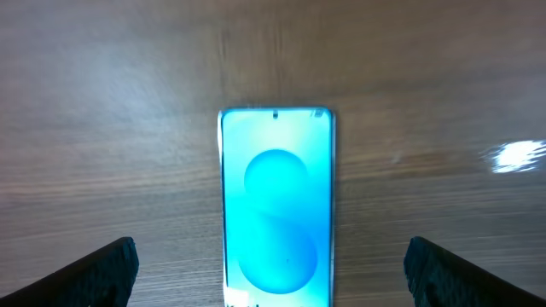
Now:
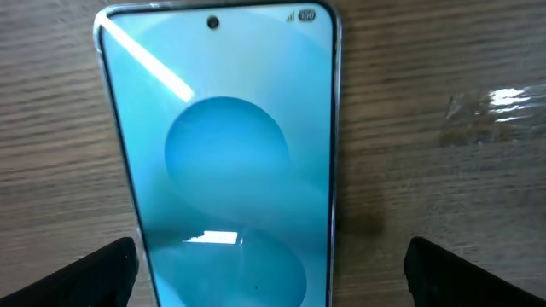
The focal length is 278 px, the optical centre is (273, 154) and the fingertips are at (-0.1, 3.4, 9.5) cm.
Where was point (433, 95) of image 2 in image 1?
[385, 151]
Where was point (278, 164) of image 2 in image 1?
[302, 185]
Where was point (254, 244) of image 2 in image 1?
[286, 233]
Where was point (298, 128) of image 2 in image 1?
[313, 166]
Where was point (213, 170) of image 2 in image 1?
[268, 187]
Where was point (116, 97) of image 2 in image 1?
[224, 148]
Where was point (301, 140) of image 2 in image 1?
[315, 173]
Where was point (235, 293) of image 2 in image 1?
[275, 264]
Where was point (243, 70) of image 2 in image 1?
[287, 137]
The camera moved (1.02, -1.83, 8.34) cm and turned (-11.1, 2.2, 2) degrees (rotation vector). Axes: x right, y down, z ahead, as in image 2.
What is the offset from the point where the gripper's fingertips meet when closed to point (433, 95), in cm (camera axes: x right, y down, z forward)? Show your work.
Match in image 1: (385, 151)
Lens distortion: small
Corrected for the turn = (385, 151) rotated by (11.1, -2.2, -2) degrees = (374, 93)
Shift in x = 374 - 433 = -59 px
Pixels from centre = 374 - 273 = 101 px
Depth = (focal length * move right - pixels from centre * move ahead) / shift = (278 * 1.02 - 101 * 8.34) / (-59) = (283.56 - 842.34) / (-59) = -558.78 / (-59) = 9.5 cm
Right of the camera = (x - centre x) * depth / focal length = (433 - 273) * 9.5 / 278 = 5.5 cm
Down from the camera = (y - centre y) * depth / focal length = (95 - 154) * 9.5 / 278 = -2.0 cm
Offset = (right, down, depth) - fingertips = (5.5, -2.0, 9.5) - (-0.1, 3.4, 9.5) = (5.6, -5.4, 0.0) cm
Is that point where the fingertips would close? no
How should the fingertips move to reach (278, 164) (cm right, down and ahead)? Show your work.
Match in image 1: (302, 185)
Lens distortion: small
Corrected for the turn = (302, 185) rotated by (11.1, -2.2, -2) degrees = (291, 130)
Shift in y = 130 - 164 = -34 px
Pixels from centre = 130 - 154 = -24 px
Depth = (focal length * move down - pixels from centre * move ahead) / shift = (278 * (-1.83) - (-24) * 8.34) / (-34) = (-508.74 - (-200.16)) / (-34) = -308.58 / (-34) = 9.1 cm
Right of the camera = (x - centre x) * depth / focal length = (278 - 273) * 9.1 / 278 = 0.2 cm
Down from the camera = (y - centre y) * depth / focal length = (164 - 154) * 9.1 / 278 = 0.3 cm
Offset = (right, down, depth) - fingertips = (0.2, 0.3, 9.1) - (-0.1, 3.4, 9.5) = (0.3, -3.1, -0.4) cm
Is that point where the fingertips would close? no
